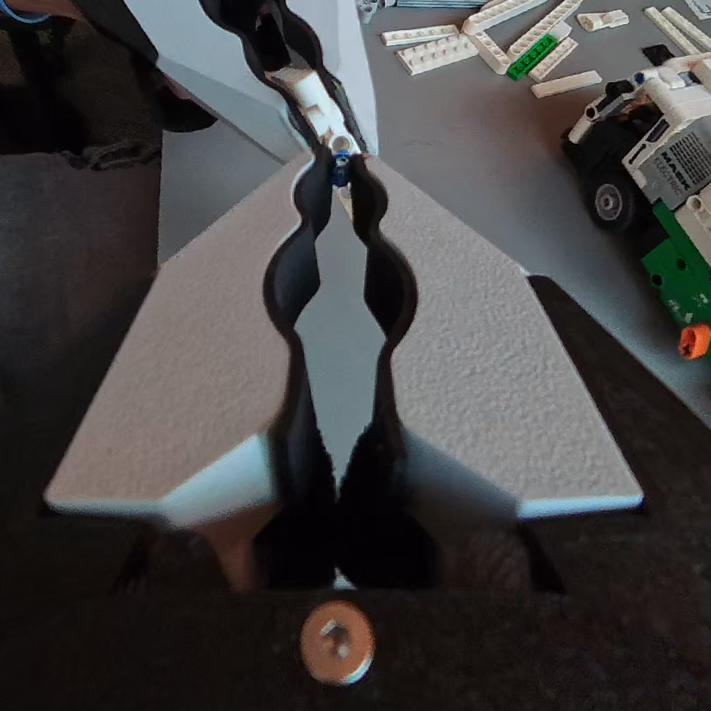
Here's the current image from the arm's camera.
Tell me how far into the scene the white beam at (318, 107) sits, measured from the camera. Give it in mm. 148 mm
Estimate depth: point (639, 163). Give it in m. 0.259 m
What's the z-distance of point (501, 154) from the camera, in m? 0.302 m
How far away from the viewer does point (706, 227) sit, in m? 0.243 m
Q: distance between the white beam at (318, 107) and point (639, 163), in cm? 17.7 cm
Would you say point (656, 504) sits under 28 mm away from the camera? nope
